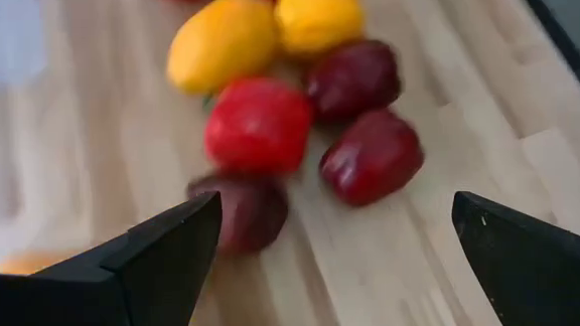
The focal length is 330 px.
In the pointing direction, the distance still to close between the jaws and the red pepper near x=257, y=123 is 0.126 meters.
